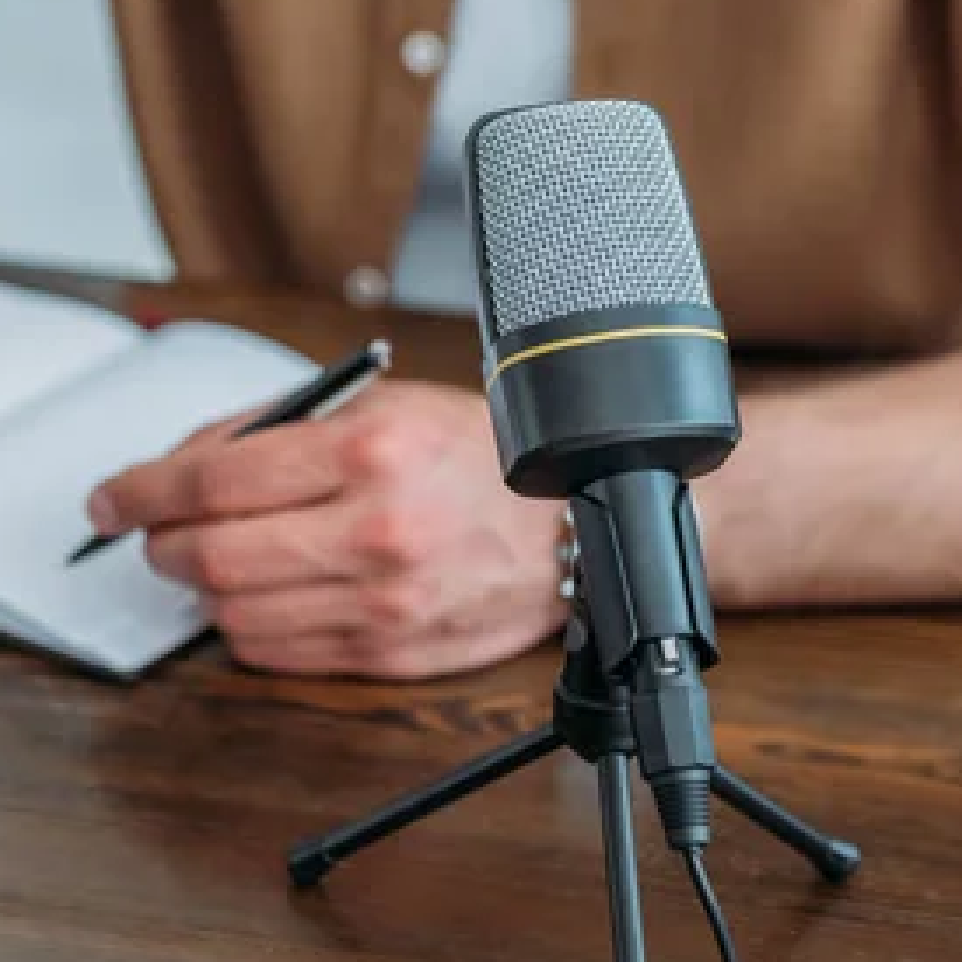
Q1. Looking at the microphone, how wide is it?
(A) 1.4 inches (B) 2.2 inches
A1. (B)

Q2. How long is the microphone in reality?
(A) 7.0 inches (B) 3.5 inches (C) 13.7 inches
A2. (A)

Q3. What's the camera depth reading for the microphone?
(A) 86.8 inches (B) 38.0 inches (C) 25.1 inches (D) 57.4 inches
A3. (B)

